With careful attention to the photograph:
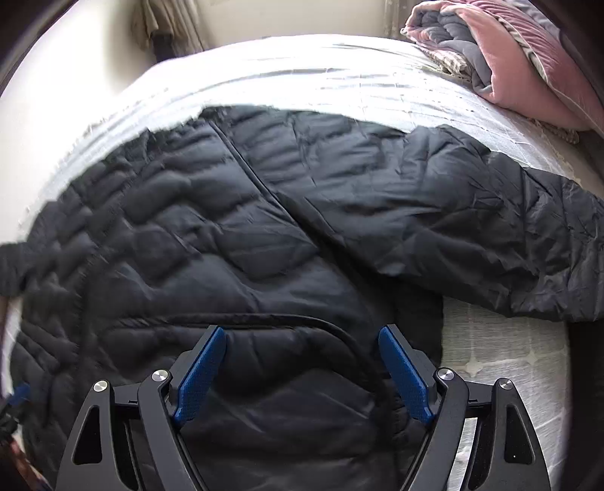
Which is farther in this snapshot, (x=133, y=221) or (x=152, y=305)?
(x=133, y=221)

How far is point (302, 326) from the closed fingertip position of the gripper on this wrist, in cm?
1.0

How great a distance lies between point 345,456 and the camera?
89 millimetres

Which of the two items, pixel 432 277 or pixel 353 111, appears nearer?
pixel 432 277

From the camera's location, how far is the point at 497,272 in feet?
0.410

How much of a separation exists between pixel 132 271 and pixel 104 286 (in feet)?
0.118

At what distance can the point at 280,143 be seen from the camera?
0.677 feet

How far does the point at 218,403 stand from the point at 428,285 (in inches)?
5.30

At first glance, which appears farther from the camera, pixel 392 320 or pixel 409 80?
pixel 409 80

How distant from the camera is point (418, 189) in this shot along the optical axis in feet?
0.468

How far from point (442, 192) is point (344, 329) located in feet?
0.381

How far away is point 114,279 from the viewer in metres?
0.143

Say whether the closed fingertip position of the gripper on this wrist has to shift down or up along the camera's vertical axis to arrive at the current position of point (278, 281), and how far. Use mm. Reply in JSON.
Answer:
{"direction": "up", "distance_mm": 26}

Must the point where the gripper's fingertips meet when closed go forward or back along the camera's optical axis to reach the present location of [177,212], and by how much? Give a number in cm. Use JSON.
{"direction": "forward", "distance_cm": 4.0}

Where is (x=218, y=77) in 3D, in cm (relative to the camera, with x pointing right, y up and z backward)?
(-21.0, 46.0, -40.8)

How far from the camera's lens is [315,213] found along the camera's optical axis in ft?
0.499

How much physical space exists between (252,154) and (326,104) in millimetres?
172

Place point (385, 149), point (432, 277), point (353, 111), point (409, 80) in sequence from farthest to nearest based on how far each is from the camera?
point (409, 80) → point (353, 111) → point (385, 149) → point (432, 277)

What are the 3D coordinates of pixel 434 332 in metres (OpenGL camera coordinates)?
(0.081, -0.043, -0.125)

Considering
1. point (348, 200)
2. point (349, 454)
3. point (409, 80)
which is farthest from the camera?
point (409, 80)

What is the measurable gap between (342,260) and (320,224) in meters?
0.027

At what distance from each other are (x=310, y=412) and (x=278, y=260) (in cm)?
8.8

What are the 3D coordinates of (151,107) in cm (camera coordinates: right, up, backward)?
(-38.2, 39.5, -39.2)

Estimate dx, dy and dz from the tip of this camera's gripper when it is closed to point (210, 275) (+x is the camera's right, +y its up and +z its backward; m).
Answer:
(-0.059, 0.030, -0.009)

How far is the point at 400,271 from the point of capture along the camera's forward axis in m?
0.123

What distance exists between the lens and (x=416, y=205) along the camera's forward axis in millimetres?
137

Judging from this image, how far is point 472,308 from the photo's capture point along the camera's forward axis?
0.143 meters
